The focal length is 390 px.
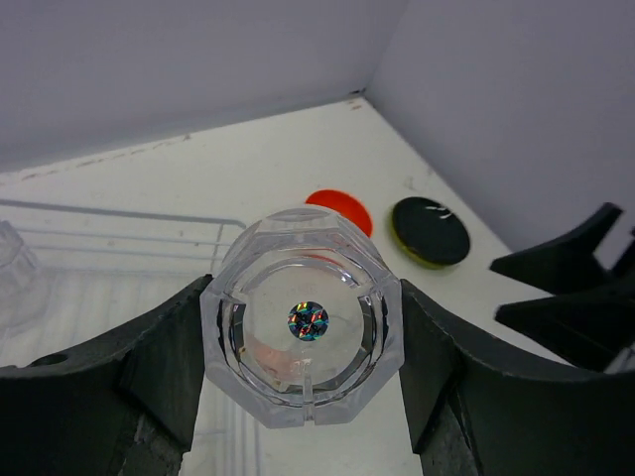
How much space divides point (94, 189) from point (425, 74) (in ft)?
2.198

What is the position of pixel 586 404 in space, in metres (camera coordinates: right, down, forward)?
(0.031, 0.019, 0.045)

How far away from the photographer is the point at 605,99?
1.984 ft

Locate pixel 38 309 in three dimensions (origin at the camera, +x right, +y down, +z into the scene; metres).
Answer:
(-0.321, 0.077, 0.429)

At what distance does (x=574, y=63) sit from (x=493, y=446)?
74.2 centimetres

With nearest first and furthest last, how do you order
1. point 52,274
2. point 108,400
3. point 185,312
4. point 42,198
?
1. point 108,400
2. point 185,312
3. point 52,274
4. point 42,198

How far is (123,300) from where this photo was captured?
1.529ft

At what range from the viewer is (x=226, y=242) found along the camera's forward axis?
556 mm

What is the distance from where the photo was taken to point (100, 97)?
1.758 feet

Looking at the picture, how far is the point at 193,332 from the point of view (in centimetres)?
11.4

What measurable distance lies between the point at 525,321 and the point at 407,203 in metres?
0.423

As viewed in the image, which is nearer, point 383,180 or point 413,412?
point 413,412

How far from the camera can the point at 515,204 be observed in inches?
30.38

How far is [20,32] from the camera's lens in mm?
420

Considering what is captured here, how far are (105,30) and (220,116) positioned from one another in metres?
0.247

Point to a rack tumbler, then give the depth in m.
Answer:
(15, 278), 0.387 m

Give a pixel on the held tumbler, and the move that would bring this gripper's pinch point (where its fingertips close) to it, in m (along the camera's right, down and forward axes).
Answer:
(303,322), offset (0.002, 0.001, -0.029)

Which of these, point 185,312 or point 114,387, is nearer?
point 114,387

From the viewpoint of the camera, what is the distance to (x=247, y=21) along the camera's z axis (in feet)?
1.927

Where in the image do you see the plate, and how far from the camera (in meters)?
(431,229), 0.691 meters
